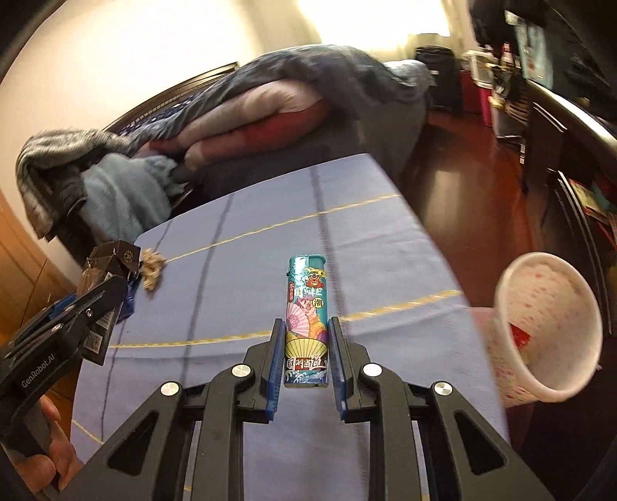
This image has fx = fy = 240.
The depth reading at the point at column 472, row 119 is 1515 mm.
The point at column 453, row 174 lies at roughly 1062 mm from the camera.
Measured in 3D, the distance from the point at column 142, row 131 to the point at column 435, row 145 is 1833 mm.
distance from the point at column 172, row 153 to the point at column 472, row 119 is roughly 2473 mm
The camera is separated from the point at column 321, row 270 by 139 mm.
